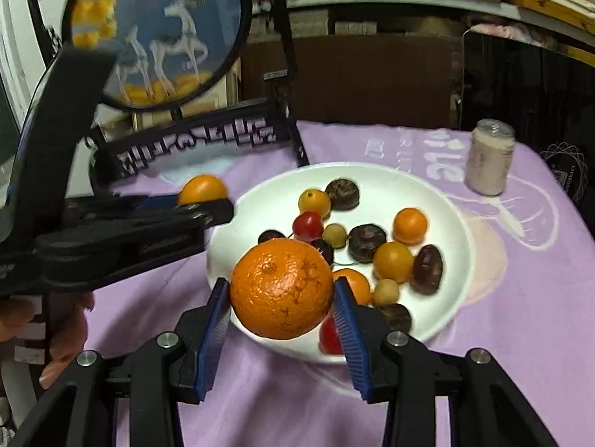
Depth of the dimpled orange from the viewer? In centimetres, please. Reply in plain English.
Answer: The photo places the dimpled orange at a depth of 10.7 cm.
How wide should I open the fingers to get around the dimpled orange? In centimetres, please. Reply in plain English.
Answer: The dimpled orange is roughly 4.2 cm across.
